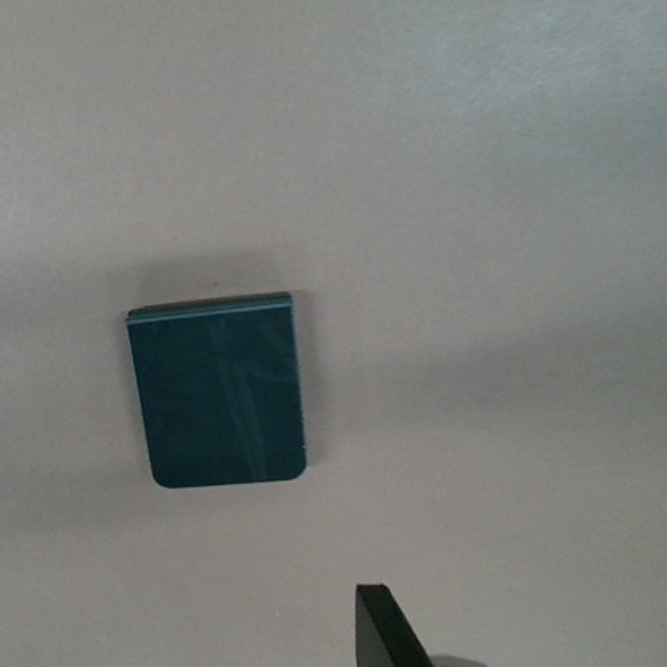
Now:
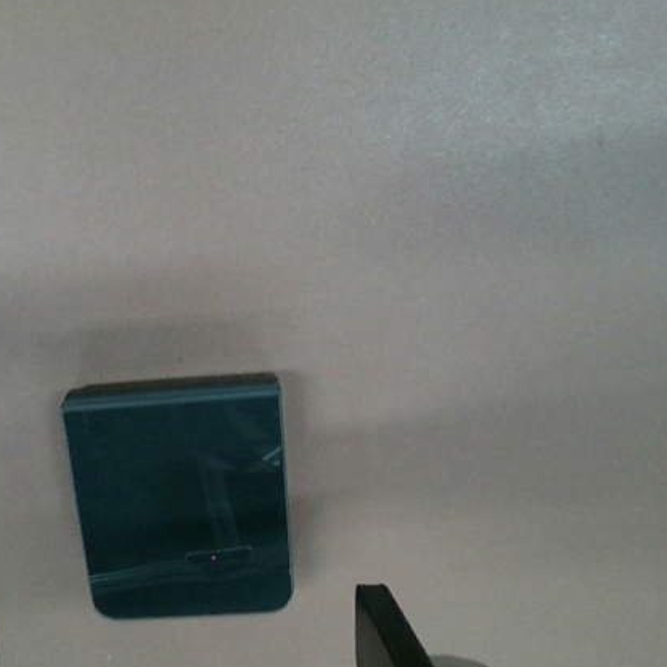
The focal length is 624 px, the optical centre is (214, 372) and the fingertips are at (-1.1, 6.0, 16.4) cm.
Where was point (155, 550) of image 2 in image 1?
[197, 432]
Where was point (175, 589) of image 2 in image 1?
[214, 463]
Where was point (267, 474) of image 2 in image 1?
[283, 373]
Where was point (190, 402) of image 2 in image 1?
[221, 315]
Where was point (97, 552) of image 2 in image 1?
[155, 434]
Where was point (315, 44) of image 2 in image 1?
[314, 31]
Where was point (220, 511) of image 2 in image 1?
[247, 401]
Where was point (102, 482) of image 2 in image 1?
[157, 379]
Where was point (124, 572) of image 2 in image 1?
[174, 452]
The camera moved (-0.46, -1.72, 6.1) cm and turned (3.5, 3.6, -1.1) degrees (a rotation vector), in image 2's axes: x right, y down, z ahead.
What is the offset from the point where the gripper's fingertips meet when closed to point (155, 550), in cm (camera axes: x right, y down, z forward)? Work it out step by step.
Match in image 1: (197, 432)
Lens distortion: small
Without the rotation = (197, 432) rotated by (-3.5, -3.6, 1.1) degrees = (156, 470)
Shift in y = 470 - 550 = -80 px
Pixels from centre = 470 - 372 = 98 px
Depth = (focal length * move down - pixels from centre * move ahead) / shift = (624 * (-1.72) - 98 * 6.1) / (-80) = (-1073.28 - 597.8) / (-80) = -1671.08 / (-80) = 20.9 cm
Right of the camera = (x - centre x) * depth / focal length = (155 - 214) * 20.9 / 624 = -2.0 cm
Down from the camera = (y - centre y) * depth / focal length = (550 - 372) * 20.9 / 624 = 6.0 cm
Offset = (right, down, depth) - fingertips = (-2.0, 6.0, 20.9) - (-1.1, 6.0, 16.4) = (-0.9, 0.0, 4.5) cm
Between the fingers? no
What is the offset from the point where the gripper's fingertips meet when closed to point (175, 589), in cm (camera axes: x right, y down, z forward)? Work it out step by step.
Match in image 1: (214, 463)
Lens distortion: small
Without the rotation = (214, 463) rotated by (-3.5, -3.6, 1.1) degrees = (172, 502)
Shift in y = 502 - 589 = -87 px
Pixels from centre = 502 - 372 = 130 px
Depth = (focal length * move down - pixels from centre * move ahead) / shift = (624 * (-1.72) - 130 * 6.1) / (-87) = (-1073.28 - 793) / (-87) = -1866.28 / (-87) = 21.5 cm
Right of the camera = (x - centre x) * depth / focal length = (175 - 214) * 21.5 / 624 = -1.3 cm
Down from the camera = (y - centre y) * depth / focal length = (589 - 372) * 21.5 / 624 = 7.5 cm
Offset = (right, down, depth) - fingertips = (-1.3, 7.5, 21.5) - (-1.1, 6.0, 16.4) = (-0.2, 1.5, 5.1) cm
Between the fingers? no
